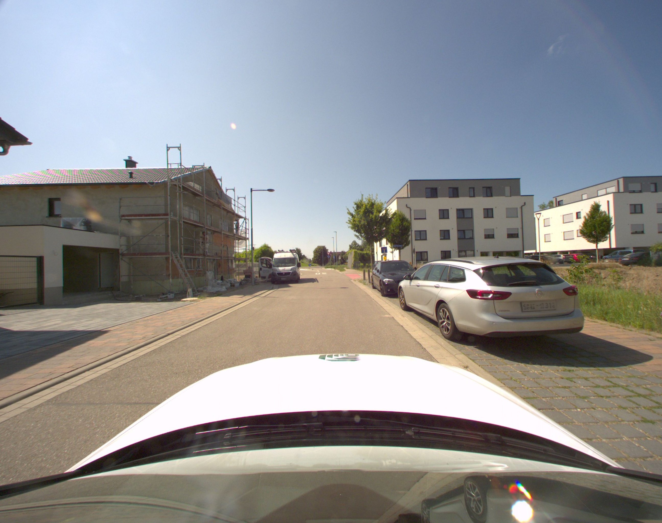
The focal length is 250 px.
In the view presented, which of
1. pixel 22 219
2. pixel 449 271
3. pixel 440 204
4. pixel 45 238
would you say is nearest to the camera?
pixel 449 271

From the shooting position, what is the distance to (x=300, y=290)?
13193 mm

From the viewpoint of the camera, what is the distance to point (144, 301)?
1114 cm

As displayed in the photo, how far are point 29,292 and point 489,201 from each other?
4234cm

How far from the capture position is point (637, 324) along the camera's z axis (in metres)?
4.65

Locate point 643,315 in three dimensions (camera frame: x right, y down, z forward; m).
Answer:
(5.83, 1.03, 4.68)

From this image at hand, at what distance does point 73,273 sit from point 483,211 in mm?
41084

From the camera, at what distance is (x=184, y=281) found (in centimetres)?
1288

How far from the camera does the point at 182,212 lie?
612 inches

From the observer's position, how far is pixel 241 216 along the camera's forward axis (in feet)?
76.3

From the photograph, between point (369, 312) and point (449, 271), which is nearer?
point (449, 271)

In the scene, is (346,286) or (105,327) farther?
(346,286)

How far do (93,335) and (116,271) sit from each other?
10.6 metres

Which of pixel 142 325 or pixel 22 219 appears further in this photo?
pixel 22 219

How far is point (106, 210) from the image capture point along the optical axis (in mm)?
13818

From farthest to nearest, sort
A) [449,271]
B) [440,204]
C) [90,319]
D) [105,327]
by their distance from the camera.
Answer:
[440,204] > [90,319] > [105,327] > [449,271]

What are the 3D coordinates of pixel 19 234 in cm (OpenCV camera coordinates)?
(-1238, -100, 971)

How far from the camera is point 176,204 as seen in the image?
1355 cm

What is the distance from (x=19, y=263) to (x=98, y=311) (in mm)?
5287

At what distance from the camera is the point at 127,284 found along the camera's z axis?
1366 cm

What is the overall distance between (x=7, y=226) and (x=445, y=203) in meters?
37.6

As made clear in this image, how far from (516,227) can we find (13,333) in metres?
43.7

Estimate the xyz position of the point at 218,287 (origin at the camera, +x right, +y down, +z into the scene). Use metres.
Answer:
(-7.16, 1.65, 15.11)
